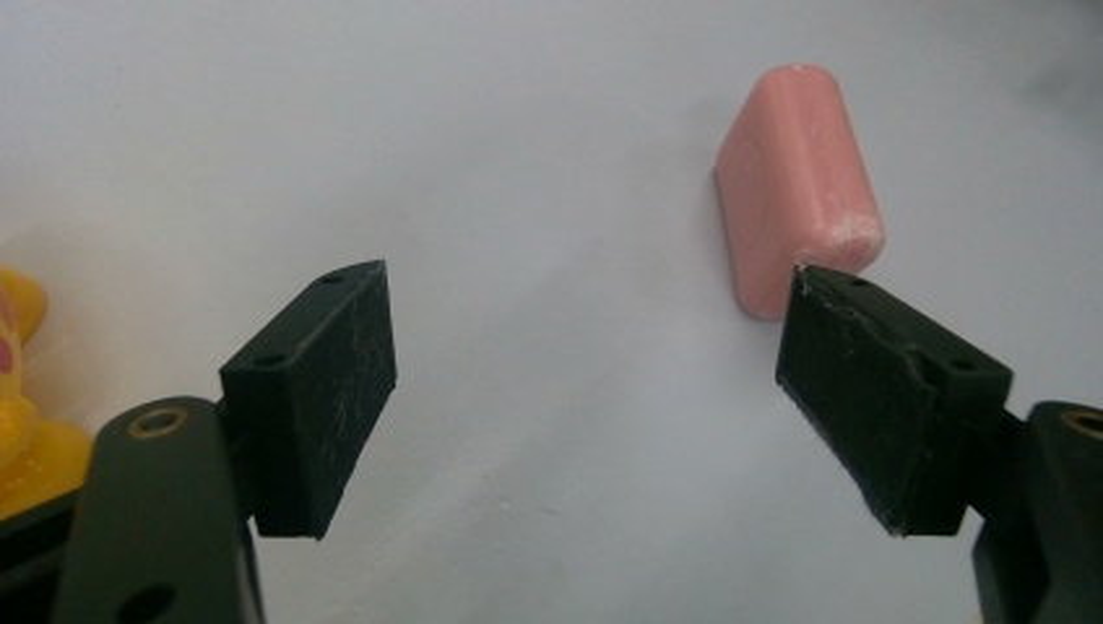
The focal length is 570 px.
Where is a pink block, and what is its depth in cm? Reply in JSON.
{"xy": [794, 188], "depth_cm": 17.3}
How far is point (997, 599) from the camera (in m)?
0.07
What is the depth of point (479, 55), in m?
0.25
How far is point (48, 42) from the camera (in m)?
0.24
